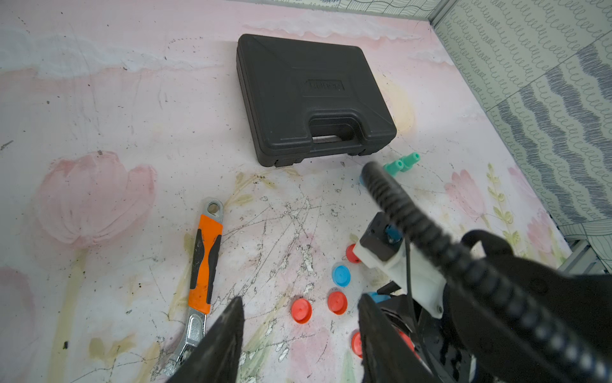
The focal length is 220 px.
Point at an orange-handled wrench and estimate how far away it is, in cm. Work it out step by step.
Pixel: (204, 265)
Opposite edges: (189, 284), (212, 288)
Size in the image = √((212 - 189)² + (288 - 284)²) = 23 px
Actual size ≈ 2.5 cm
Distance from the camera = focal length × actual size / size in the image = 220 × 2.5 / 23 = 23.9 cm
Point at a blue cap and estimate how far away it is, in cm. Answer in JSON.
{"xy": [341, 274], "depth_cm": 30.6}
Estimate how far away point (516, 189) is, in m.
0.525
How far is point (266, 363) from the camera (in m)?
0.245
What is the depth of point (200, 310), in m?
0.232
